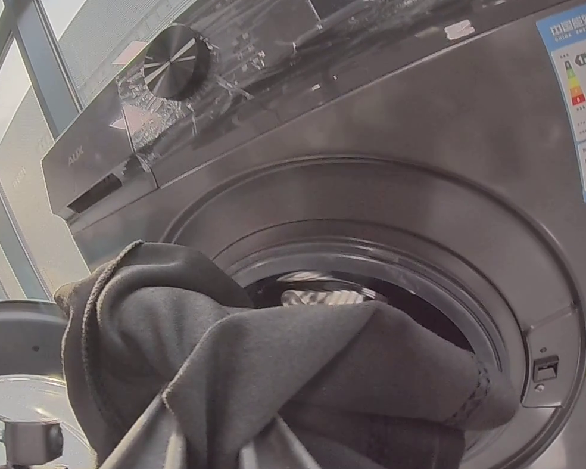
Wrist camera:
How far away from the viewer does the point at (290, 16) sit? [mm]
172 mm

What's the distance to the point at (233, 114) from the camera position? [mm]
211 mm

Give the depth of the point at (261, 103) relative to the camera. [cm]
20.3 cm

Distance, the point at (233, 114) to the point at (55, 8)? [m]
1.597 m

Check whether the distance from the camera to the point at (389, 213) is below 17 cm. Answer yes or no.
no

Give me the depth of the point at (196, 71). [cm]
19.8 cm

